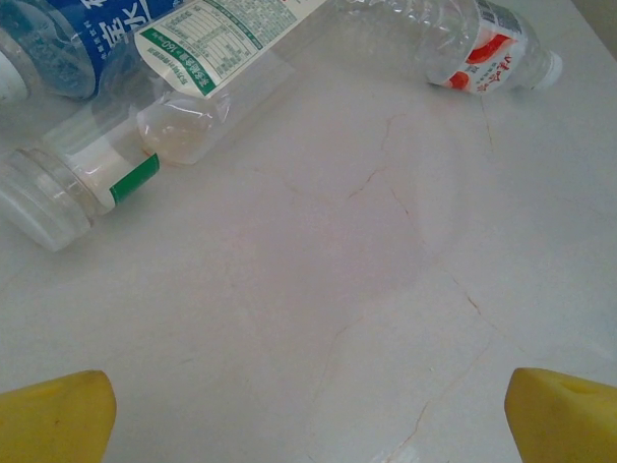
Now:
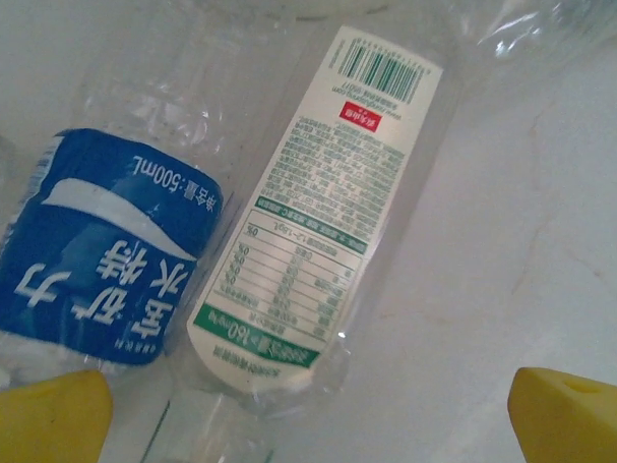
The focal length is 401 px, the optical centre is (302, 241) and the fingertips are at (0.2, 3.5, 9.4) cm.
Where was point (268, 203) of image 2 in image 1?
[211, 1]
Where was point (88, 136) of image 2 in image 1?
out of view
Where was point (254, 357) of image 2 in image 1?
[174, 60]
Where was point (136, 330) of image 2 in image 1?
[101, 27]
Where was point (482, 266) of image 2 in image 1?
[332, 171]
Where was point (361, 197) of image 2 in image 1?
[266, 23]
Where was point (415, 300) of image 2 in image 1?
[280, 166]
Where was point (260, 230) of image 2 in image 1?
[202, 10]
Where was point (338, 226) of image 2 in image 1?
[249, 28]
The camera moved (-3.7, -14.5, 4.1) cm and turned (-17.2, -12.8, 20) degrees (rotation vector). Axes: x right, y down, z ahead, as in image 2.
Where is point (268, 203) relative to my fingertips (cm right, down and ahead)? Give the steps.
Match in image 1: (211, 1)
Lens distortion: small
Corrected for the turn = (211, 1) rotated by (17.2, 12.8, -20) degrees = (176, -137)
Parallax in y = -137 - 203 = -340 px
Pixels from centre = -137 - 241 = -378 px
Depth = (focal length · move down - pixels from centre · move ahead) / parallax = (401 · (-14.5) - (-378) · 4.1) / (-340) = (-5814.5 - (-1549.8)) / (-340) = -4264.7 / (-340) = 12.5 cm
Right of the camera = (x - centre x) · depth / focal length = (268 - 302) · 12.5 / 401 = -1.1 cm
Down from the camera = (y - centre y) · depth / focal length = (203 - 241) · 12.5 / 401 = -1.2 cm
Offset = (right, down, depth) - fingertips = (-1.1, -1.2, 12.5) - (0.2, 3.5, 9.4) = (-1.3, -4.7, 3.1) cm
Between the fingers? no
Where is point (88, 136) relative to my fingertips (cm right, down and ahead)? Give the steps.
Match in image 1: out of view, so can't triangulate
Depth by eye ≈ 12.5 cm
Right of the camera = (x - centre x) · depth / focal length = (88 - 302) · 12.5 / 401 = -6.7 cm
Down from the camera = (y - centre y) · depth / focal length = (136 - 241) · 12.5 / 401 = -3.3 cm
Offset = (right, down, depth) - fingertips = (-6.7, -3.3, 12.5) - (0.2, 3.5, 9.4) = (-6.9, -6.8, 3.1) cm
Between the fingers? no
